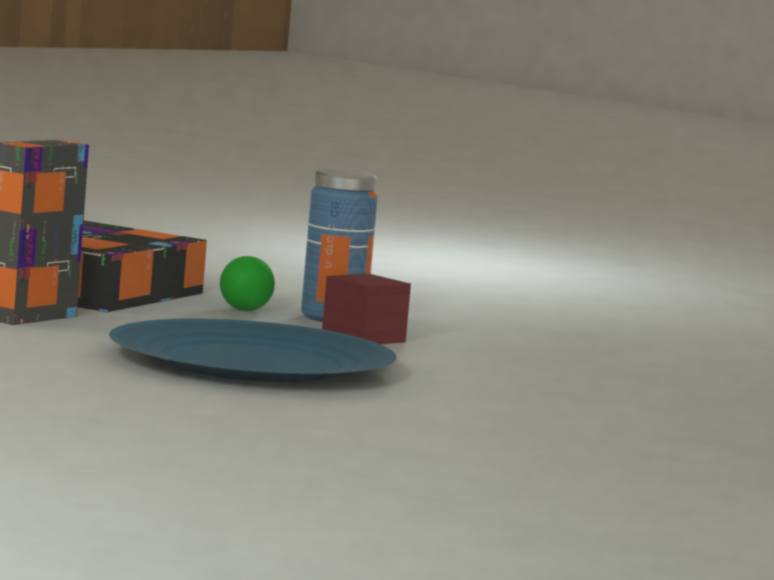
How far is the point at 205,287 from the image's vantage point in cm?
299.0

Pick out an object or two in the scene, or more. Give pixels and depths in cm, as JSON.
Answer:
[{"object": "plate", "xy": [252, 349], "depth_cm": 261.8}, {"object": "ball", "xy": [247, 283], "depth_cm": 282.7}]

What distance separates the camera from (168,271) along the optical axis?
287.2 cm

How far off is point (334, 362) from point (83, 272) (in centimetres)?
33.4

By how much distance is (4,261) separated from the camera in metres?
2.653

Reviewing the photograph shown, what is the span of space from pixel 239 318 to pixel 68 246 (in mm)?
206

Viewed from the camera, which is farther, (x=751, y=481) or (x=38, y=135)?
(x=38, y=135)

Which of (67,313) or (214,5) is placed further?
(214,5)

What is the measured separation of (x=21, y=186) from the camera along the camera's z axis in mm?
2635

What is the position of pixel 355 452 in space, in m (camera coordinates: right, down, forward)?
(-0.025, 0.130, 2.218)

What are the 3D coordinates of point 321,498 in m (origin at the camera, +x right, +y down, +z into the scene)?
(-0.048, 0.154, 2.047)

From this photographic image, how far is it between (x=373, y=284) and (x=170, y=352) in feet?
0.820

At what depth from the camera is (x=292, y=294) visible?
2997 mm

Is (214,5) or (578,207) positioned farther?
(214,5)

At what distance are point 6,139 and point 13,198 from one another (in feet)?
5.394

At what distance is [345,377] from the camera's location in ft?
8.334

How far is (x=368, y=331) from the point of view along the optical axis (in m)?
2.717

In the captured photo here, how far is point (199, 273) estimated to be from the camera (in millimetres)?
2932
